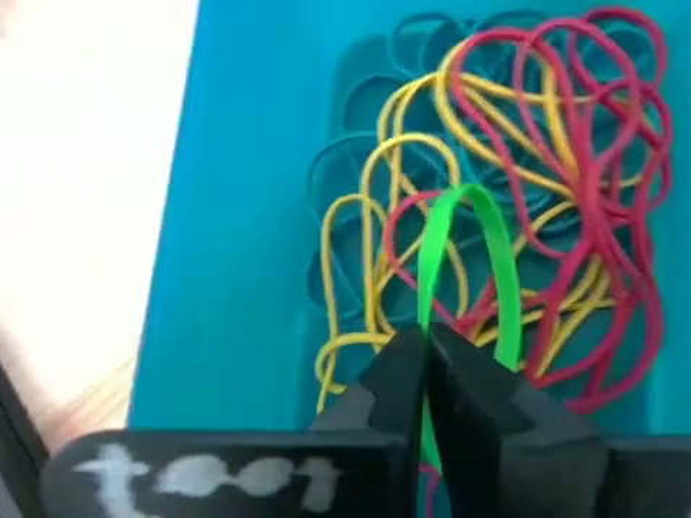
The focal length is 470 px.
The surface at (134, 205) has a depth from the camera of 19 centimeters.
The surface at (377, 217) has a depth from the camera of 15 centimeters.
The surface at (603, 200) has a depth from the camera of 13 centimeters.
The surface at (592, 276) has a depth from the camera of 13 centimeters.
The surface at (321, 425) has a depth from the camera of 6 centimeters.
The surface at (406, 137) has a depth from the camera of 15 centimeters.
